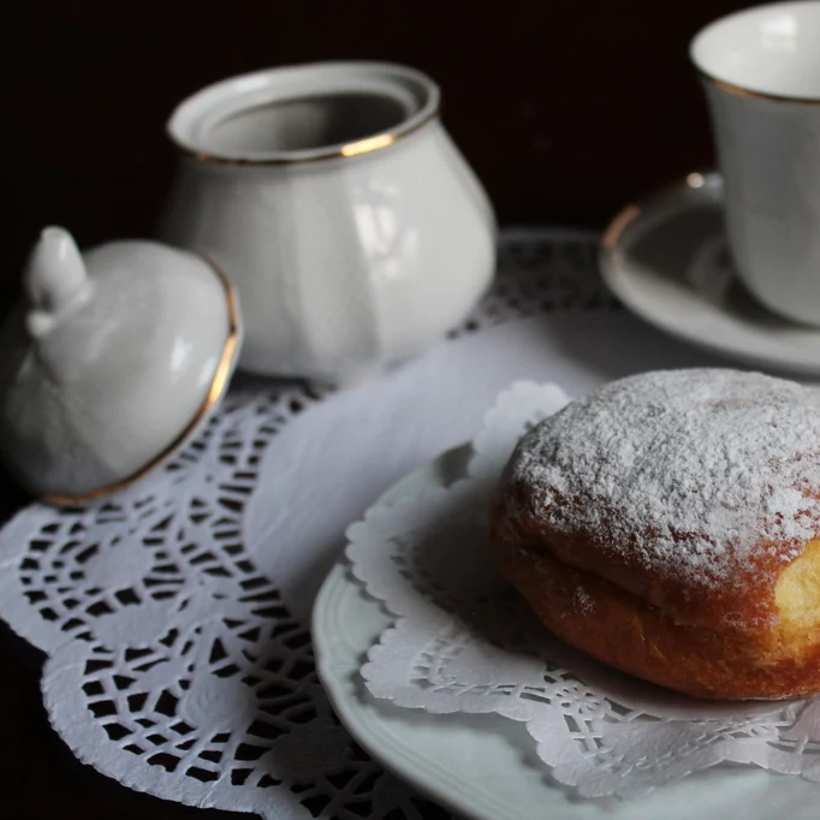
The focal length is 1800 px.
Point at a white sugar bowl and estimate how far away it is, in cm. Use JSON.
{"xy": [331, 213], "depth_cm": 48.9}
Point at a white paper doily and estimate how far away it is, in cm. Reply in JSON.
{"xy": [652, 723], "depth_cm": 37.8}
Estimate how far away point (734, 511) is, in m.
0.380
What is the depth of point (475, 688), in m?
0.380
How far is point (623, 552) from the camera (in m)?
0.381
